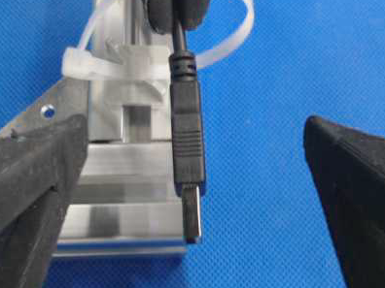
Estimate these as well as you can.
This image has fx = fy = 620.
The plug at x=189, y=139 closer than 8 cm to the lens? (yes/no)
No.
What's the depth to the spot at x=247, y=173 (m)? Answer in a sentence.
The spot at x=247, y=173 lies at roughly 0.208 m from the camera.
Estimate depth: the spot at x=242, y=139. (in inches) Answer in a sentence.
Measured from the camera, the spot at x=242, y=139 is 8.4 in away.
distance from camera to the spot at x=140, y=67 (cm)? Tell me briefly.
The spot at x=140, y=67 is at a depth of 18.1 cm.
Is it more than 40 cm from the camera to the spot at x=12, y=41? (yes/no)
No.
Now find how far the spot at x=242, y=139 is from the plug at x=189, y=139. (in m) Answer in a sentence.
The vector from the plug at x=189, y=139 to the spot at x=242, y=139 has a length of 0.075 m.
